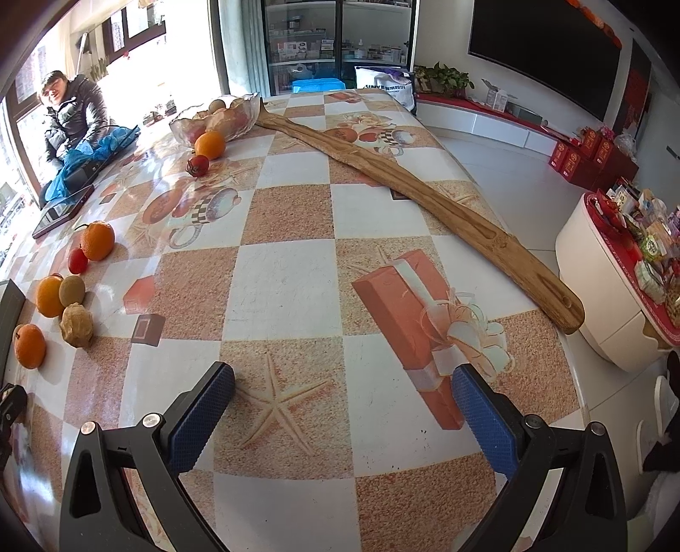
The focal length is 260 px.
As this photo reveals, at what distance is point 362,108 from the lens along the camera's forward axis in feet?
1.052

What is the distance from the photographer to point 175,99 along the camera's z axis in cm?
77.4

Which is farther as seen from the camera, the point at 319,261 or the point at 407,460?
the point at 319,261

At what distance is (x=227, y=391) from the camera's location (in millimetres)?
99

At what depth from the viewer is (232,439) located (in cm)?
9.4

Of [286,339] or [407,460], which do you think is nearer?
[407,460]

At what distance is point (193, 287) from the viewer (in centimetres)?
13.9

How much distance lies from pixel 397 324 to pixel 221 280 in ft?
0.335

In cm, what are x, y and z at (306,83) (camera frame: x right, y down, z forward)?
(-18.7, -106.6, 103.5)

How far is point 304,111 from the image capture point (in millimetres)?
327

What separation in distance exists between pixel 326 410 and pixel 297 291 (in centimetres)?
6.4

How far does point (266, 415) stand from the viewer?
0.332 feet

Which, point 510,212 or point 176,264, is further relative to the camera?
point 510,212

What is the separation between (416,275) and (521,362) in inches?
3.05

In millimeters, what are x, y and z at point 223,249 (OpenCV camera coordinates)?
(-78, -27, 157)

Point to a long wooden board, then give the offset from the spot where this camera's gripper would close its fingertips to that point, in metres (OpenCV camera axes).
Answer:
(425, 204), offset (0.057, -0.097, 0.042)

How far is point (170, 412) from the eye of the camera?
6.6 cm

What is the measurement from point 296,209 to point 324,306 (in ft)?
0.276
